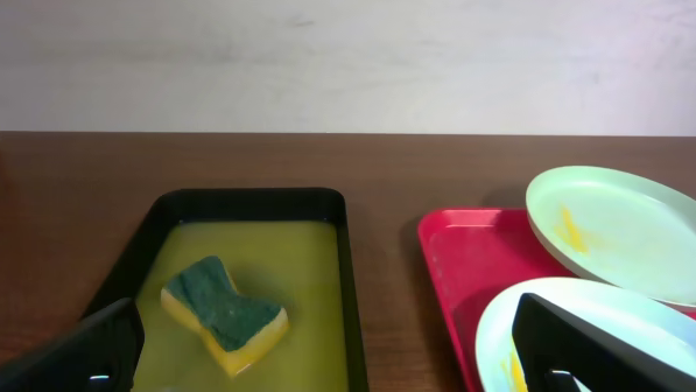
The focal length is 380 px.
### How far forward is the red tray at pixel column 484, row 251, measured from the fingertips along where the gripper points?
About 23.6 centimetres

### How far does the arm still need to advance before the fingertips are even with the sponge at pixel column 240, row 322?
About 12.4 centimetres

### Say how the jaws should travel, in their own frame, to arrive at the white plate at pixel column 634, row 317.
Right 23.8 centimetres, down 15.1 centimetres, forward 14.7 centimetres

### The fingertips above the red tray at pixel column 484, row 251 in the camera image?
No

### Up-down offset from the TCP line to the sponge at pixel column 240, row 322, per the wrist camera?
Down 13.3 centimetres

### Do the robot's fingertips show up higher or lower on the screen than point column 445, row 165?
Lower

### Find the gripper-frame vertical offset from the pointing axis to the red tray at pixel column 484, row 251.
Down 15.3 centimetres

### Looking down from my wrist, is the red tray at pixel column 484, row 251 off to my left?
No

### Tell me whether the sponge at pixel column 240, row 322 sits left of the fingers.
Yes

